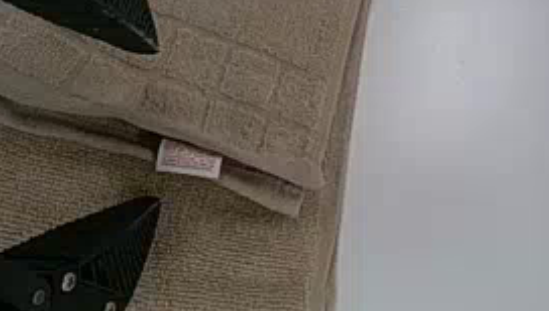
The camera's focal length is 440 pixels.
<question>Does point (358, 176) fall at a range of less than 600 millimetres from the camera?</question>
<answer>yes</answer>
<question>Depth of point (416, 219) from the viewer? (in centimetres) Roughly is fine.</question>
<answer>~24 centimetres</answer>
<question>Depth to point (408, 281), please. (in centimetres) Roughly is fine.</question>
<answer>~23 centimetres</answer>
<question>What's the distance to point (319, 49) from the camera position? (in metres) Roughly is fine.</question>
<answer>~0.24 metres</answer>
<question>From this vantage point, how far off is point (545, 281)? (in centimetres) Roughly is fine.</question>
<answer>~25 centimetres</answer>
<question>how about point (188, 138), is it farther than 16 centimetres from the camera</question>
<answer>yes</answer>
